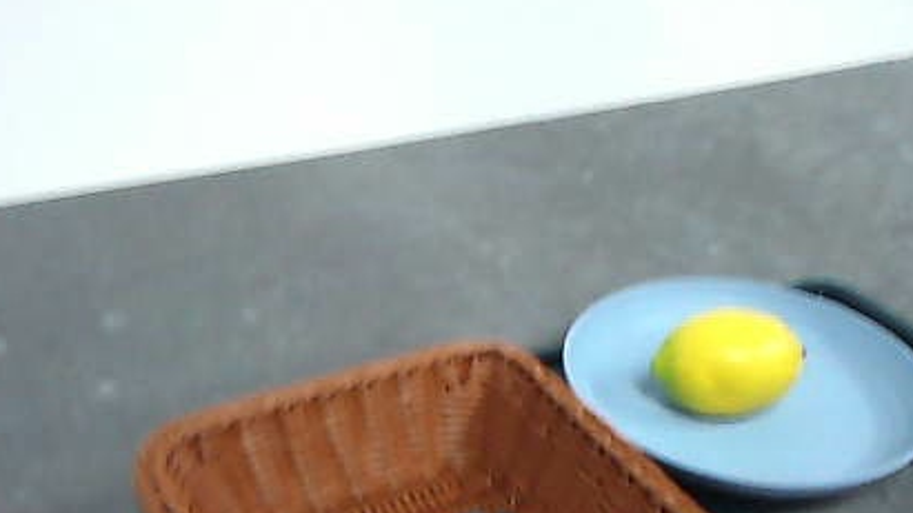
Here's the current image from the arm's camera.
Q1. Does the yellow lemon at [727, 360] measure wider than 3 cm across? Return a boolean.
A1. true

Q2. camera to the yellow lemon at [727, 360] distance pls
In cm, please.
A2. Somewhere near 52.4 cm.

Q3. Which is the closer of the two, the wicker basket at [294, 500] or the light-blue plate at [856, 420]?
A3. The wicker basket is nearer the lens.

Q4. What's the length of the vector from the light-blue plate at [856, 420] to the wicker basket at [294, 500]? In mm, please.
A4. About 305 mm.

